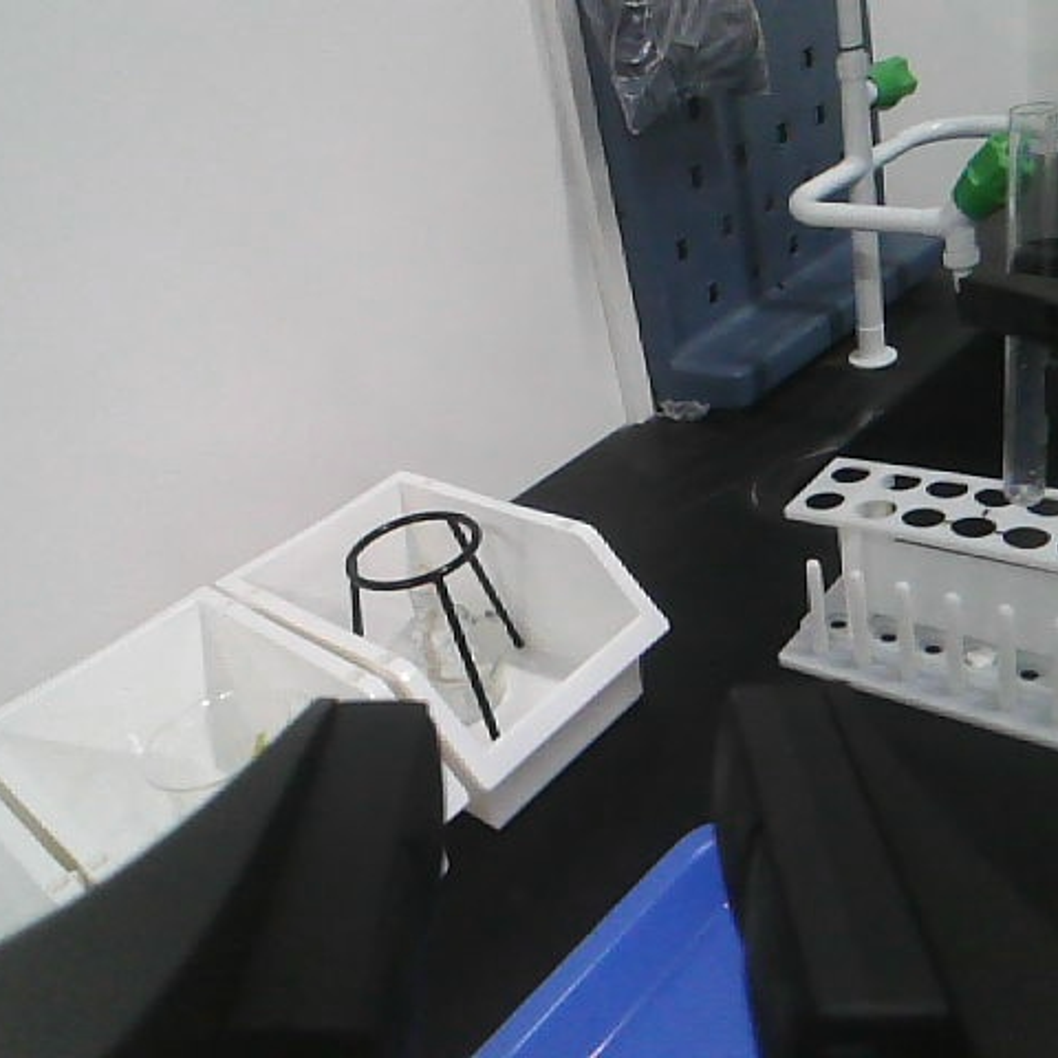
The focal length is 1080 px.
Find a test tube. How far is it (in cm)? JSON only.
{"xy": [1032, 170], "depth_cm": 54.4}
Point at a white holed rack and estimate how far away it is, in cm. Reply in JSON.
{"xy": [988, 611], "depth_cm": 59.6}
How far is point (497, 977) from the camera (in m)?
0.521
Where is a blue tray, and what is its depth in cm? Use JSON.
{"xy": [651, 986], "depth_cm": 49.4}
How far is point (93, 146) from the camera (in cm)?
64.3
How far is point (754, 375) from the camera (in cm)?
96.8
